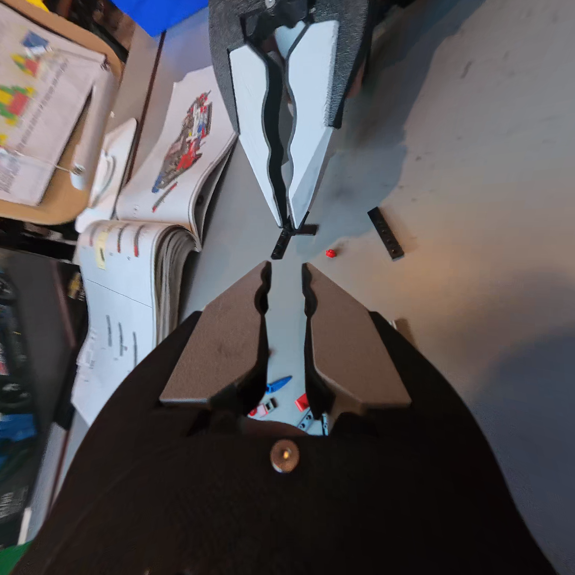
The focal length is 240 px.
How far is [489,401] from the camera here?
0.403ft

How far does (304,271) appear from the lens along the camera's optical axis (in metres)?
0.12

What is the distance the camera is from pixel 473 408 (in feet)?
0.41

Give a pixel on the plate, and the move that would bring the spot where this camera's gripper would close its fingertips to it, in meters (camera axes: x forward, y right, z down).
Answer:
(281, 242), offset (0.016, -0.004, -0.016)

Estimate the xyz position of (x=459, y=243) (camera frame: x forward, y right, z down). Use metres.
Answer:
(0.145, 0.103, -0.027)

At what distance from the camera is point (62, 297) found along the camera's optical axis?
1.265 ft

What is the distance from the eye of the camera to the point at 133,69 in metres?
0.55

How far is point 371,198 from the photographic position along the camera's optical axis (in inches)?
7.10

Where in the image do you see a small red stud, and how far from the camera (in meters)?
[330, 253], 0.180 meters

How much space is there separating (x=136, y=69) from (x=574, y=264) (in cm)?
78.8

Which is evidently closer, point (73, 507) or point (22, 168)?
point (73, 507)

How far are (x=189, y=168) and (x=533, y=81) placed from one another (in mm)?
300

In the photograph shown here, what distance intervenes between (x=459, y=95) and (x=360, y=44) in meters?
0.10

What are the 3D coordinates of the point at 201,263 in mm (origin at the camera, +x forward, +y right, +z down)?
(271, -97, -27)

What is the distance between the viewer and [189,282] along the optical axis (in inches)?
10.83

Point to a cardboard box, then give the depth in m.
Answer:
(46, 109), 0.344 m

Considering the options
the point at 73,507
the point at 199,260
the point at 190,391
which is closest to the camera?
the point at 73,507

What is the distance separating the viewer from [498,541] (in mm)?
41

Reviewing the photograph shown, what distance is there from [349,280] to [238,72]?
0.476ft

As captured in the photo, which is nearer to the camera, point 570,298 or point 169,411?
point 169,411
